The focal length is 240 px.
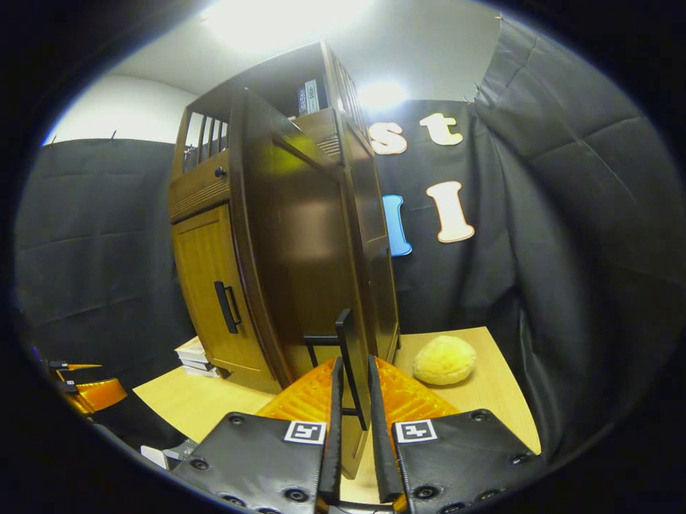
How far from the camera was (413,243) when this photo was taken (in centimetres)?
99.7

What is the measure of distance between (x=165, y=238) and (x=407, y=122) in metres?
1.65

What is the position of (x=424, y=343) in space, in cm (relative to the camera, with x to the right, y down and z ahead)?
(29.9, 35.9, 75.0)

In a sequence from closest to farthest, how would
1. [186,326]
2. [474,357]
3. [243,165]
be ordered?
[243,165]
[474,357]
[186,326]

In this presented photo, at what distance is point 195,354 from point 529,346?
1416mm

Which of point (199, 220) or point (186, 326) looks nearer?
point (199, 220)

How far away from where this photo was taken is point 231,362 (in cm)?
59.2

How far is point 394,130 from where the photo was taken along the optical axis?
102.2cm

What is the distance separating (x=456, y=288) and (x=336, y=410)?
3.399 ft

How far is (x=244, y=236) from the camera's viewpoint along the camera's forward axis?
0.380 ft

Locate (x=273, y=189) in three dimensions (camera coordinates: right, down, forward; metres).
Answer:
(-0.047, -0.052, 0.144)

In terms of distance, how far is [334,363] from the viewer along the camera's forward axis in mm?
130

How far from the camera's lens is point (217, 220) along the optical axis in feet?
1.62

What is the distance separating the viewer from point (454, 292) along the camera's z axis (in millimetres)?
967

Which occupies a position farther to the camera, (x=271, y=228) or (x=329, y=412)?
(x=271, y=228)

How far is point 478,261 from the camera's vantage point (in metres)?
0.93

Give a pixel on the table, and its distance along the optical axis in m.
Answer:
(495,385), 0.402 m

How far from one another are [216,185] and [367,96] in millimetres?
1142
